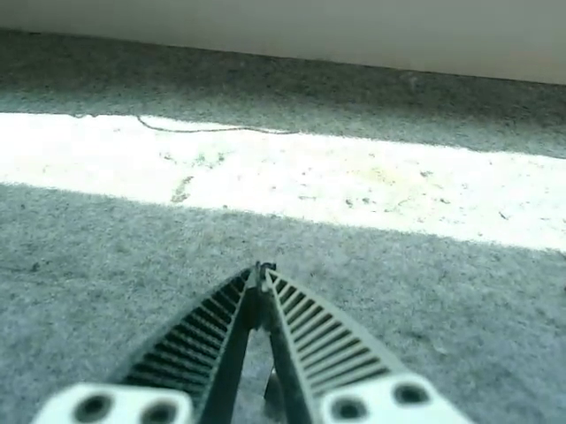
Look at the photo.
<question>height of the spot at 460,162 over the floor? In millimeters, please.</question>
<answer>It's 0 millimetres up.</answer>
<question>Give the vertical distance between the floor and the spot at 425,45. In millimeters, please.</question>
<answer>Its height is 26 millimetres.</answer>
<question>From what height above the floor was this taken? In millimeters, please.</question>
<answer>The camera is at 200 millimetres.</answer>
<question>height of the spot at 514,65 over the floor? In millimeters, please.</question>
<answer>It's 15 millimetres up.</answer>
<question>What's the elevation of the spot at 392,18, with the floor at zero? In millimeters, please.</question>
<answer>It's 49 millimetres up.</answer>
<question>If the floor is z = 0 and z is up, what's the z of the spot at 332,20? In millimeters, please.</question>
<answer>Its height is 41 millimetres.</answer>
